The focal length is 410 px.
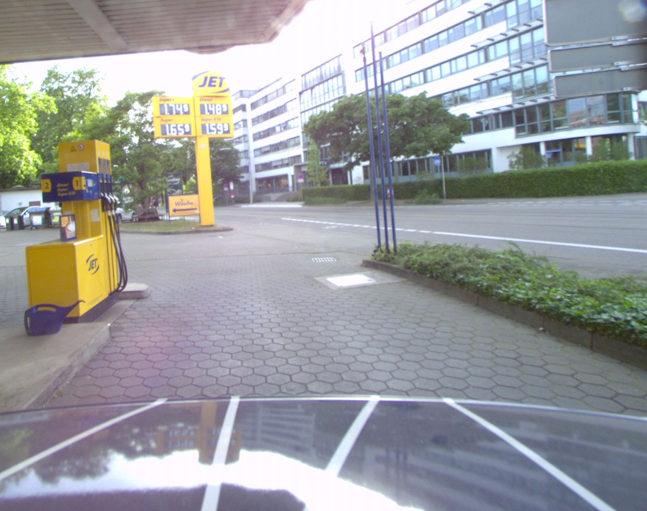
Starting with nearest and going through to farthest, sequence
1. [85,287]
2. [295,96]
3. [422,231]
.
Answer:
[85,287] → [422,231] → [295,96]

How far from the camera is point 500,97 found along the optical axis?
127ft

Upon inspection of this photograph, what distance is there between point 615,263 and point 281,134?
6545 centimetres

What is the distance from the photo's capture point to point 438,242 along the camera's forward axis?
13794mm

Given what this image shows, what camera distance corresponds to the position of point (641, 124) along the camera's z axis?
117 ft

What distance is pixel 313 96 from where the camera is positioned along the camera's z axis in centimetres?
5917

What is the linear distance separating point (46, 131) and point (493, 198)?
52.8 meters

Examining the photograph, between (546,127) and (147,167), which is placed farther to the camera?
(546,127)

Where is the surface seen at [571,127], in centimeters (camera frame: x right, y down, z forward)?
(1847, -1008, 3525)

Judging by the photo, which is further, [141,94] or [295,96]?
[295,96]

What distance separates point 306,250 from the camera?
41.7 ft

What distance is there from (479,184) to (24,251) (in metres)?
29.4

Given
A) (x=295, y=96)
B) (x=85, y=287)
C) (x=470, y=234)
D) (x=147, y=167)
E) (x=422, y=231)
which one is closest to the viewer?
(x=85, y=287)

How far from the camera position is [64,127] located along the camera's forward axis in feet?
160

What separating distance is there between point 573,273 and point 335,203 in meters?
31.8

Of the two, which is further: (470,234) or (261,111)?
(261,111)

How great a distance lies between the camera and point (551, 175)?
28.7 metres

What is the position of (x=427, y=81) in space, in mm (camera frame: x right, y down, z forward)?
(10646, -18309, 44520)

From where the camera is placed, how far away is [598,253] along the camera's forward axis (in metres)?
11.0

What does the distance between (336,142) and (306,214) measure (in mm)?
10098

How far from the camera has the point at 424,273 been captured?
23.2ft

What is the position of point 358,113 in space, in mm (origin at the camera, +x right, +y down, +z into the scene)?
(2631, -11062, 32385)

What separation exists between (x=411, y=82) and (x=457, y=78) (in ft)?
18.7
